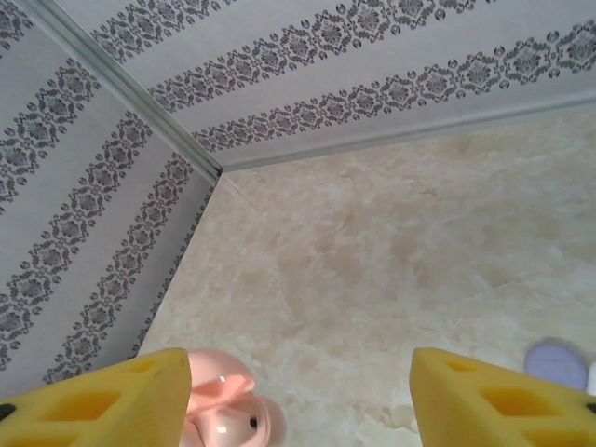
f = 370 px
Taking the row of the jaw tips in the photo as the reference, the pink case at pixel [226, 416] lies below it.
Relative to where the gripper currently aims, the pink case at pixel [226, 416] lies 2.5 cm left and 4.0 cm down.
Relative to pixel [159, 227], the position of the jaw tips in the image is lower.
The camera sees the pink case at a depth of 12.4 cm.
